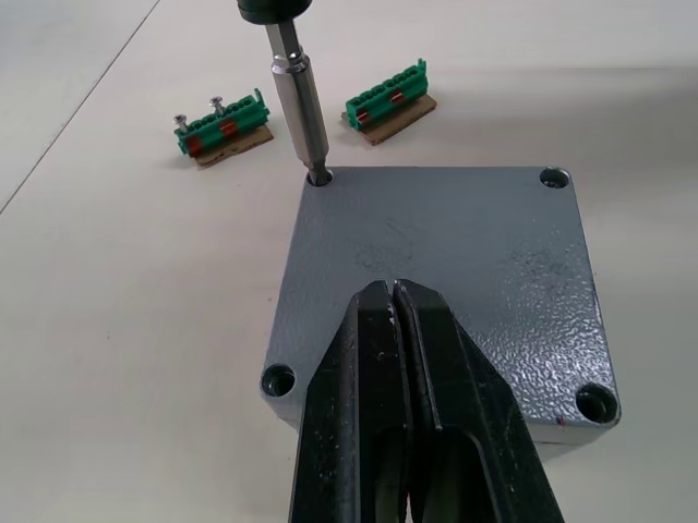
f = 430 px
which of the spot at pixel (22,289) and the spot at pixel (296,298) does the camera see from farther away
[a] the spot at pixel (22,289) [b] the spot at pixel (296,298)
a
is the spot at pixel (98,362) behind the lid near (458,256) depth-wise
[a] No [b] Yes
b
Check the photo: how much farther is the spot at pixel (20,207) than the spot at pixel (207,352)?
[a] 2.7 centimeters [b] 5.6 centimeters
b
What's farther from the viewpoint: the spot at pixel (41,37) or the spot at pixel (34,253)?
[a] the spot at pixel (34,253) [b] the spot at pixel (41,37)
b
